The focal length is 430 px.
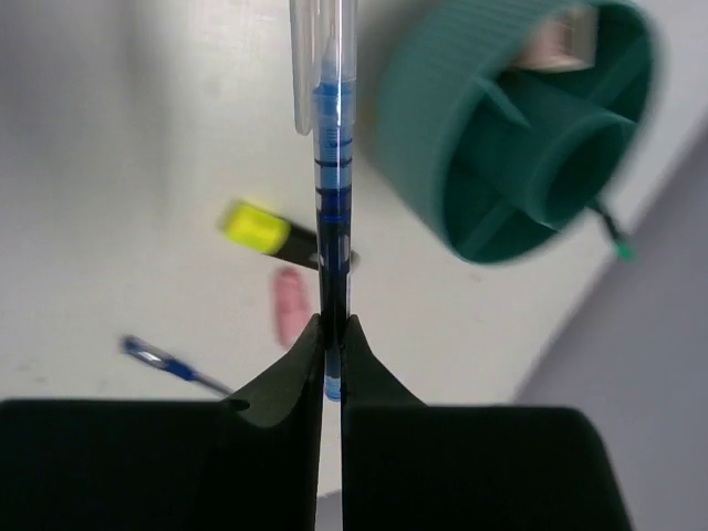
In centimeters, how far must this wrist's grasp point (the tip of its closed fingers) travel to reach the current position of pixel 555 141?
14.1

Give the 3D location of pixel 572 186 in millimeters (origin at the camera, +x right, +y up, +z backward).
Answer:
(129, 51, -255)

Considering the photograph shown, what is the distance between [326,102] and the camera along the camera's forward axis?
98 mm

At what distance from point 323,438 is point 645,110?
0.29m

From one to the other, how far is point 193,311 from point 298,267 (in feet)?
0.27

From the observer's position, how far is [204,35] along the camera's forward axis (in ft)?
0.70

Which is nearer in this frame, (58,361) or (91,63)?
(91,63)

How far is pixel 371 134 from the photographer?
284 mm

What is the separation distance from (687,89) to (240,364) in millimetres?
465

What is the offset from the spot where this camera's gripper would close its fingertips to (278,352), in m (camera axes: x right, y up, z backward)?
(-0.061, -0.054, -0.233)

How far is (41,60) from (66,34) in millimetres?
17

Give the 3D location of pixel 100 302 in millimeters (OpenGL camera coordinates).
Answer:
(-166, -20, -280)

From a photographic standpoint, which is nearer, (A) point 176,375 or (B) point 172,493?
(B) point 172,493

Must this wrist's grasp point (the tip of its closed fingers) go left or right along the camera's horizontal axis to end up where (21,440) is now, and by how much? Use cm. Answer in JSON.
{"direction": "left", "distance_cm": 1.8}

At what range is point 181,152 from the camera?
0.796ft

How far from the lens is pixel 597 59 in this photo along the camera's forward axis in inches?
9.06

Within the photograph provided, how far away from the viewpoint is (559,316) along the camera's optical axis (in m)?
0.55

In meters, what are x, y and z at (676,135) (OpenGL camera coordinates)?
(0.314, 0.133, -0.418)

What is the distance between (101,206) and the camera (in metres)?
0.24

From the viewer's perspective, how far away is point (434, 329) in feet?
1.50

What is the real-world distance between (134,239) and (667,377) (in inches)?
22.91

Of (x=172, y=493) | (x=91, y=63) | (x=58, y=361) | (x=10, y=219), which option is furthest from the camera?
(x=58, y=361)

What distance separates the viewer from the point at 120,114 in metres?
0.22

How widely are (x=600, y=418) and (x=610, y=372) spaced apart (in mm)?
67

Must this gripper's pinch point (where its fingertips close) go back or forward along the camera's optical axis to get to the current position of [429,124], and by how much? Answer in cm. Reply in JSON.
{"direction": "forward", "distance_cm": 6.9}

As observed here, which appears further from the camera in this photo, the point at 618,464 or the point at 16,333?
the point at 618,464

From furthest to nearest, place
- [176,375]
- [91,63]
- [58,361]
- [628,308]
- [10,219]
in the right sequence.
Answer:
[628,308], [176,375], [58,361], [10,219], [91,63]
